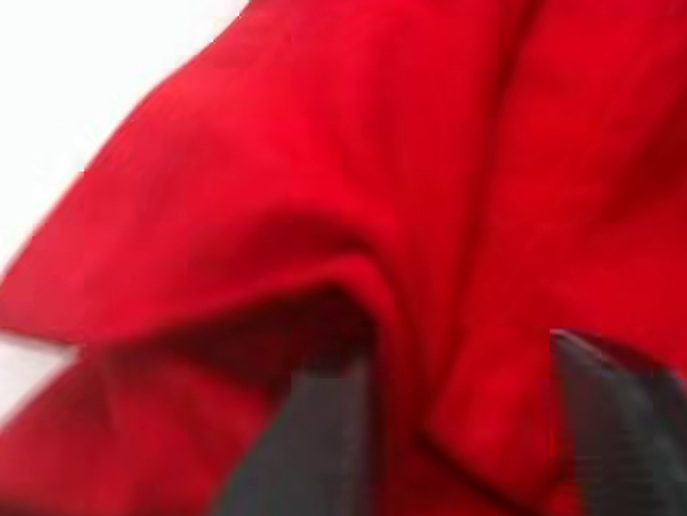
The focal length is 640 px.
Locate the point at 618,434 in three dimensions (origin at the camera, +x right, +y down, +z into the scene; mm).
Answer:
(32, 21, 70)

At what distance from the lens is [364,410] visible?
71mm

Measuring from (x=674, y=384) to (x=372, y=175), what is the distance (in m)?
0.05

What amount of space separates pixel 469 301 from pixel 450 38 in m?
0.05

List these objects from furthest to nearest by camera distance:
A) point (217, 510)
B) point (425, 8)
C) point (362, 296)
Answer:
1. point (425, 8)
2. point (362, 296)
3. point (217, 510)

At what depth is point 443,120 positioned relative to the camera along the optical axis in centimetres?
11.0

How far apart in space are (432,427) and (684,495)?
0.04 m

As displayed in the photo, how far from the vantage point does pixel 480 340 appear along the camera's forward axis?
0.10m

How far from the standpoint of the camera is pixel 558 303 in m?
0.10

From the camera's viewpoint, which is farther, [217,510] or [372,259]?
[372,259]

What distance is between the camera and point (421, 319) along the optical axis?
0.300 ft

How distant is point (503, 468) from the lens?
0.287 ft

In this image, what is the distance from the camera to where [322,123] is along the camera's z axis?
105mm

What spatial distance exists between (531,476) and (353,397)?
0.03 m

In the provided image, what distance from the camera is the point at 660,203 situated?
10.6 centimetres

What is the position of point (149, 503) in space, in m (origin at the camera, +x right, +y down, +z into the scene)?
(-0.027, 0.034, 0.088)

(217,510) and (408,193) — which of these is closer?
(217,510)

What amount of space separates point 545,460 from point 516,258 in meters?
0.04

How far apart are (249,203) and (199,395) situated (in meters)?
0.03

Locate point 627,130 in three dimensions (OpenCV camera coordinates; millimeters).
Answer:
(49, -22, 107)

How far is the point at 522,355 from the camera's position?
0.10 m

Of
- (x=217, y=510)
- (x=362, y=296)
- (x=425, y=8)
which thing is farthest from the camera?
(x=425, y=8)

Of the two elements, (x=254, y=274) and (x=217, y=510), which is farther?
(x=254, y=274)
